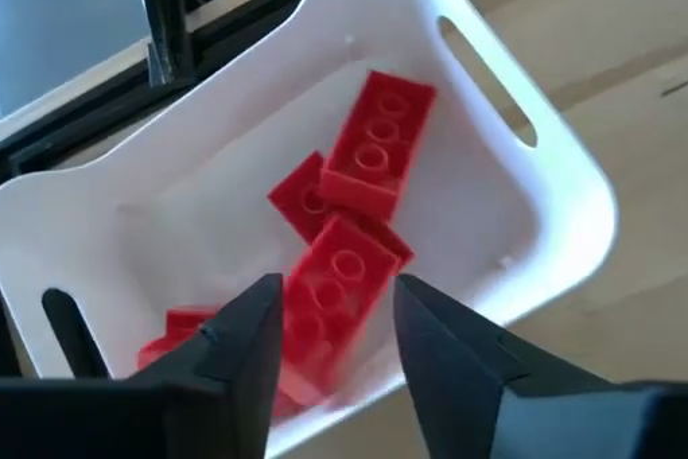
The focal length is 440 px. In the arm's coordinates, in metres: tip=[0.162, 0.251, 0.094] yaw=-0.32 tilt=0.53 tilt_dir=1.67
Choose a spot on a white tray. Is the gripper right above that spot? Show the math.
White tray: at (551, 177)
Going straight down, the gripper lands at: (363, 291)
Offset right in the picture: about 0.064 m
Offset up in the picture: about 0.037 m
Picture right, in the arm's axes = (cos(yaw), sin(yaw)) = (cos(-0.32), sin(-0.32)) = (0.949, -0.315)
Picture up, in the arm's axes = (-sin(yaw), cos(yaw)) = (0.315, 0.949)
Move = offset right * picture right + offset up * picture up = 0.064 * (0.949, -0.315) + 0.037 * (0.315, 0.949) = (0.072, 0.015) m
New position = tip + move = (0.162, 0.251) + (0.072, 0.015) = (0.234, 0.266) m
Distance to move = sqrt(0.072^2 + 0.015^2) = 0.074 m
Lined up (within 0.02 m)? 0.074 >= 0.02, so no
